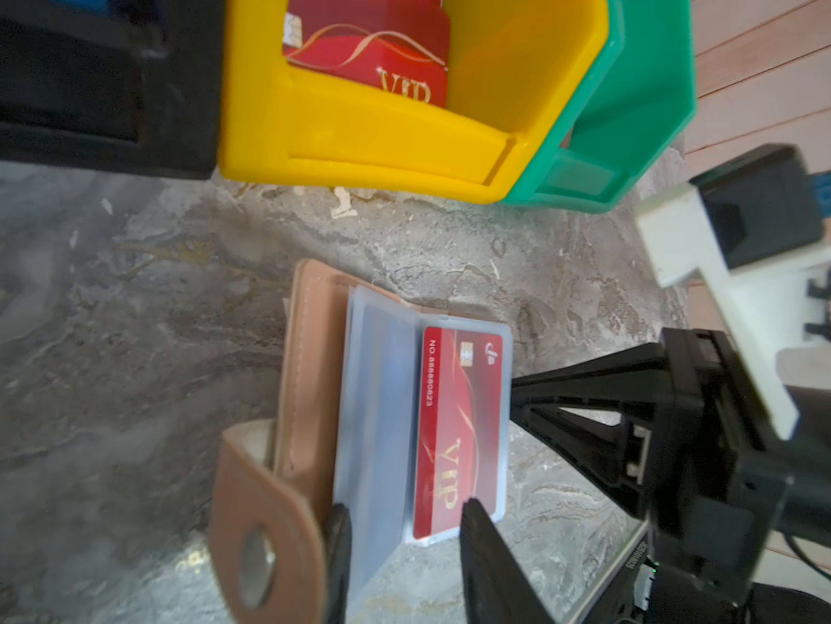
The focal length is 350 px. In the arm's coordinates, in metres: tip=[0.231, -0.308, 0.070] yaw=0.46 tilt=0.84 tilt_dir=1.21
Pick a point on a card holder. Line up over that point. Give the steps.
Card holder: pixel (302, 378)
Going straight down, the gripper lands at: (359, 489)
Offset right in the image ≈ -0.023 m
Offset up in the image ≈ 0.035 m
Image right, in the arm's axes = (cos(yaw), sin(yaw)) = (cos(0.46), sin(0.46)) = (0.896, 0.444)
Image up, in the arm's axes = (-sin(yaw), cos(yaw)) = (-0.444, 0.896)
Move = offset right × image right + offset up × image up = -0.023 × (0.896, 0.444) + 0.035 × (-0.444, 0.896) = (-0.036, 0.021) m
Target = tip + move = (0.231, -0.308) + (-0.036, 0.021) = (0.195, -0.287) m
Distance to move = √((-0.036)² + 0.021²) = 0.042 m
Lined up before the move (within 0.02 m)? 0.042 ≥ 0.02, so no
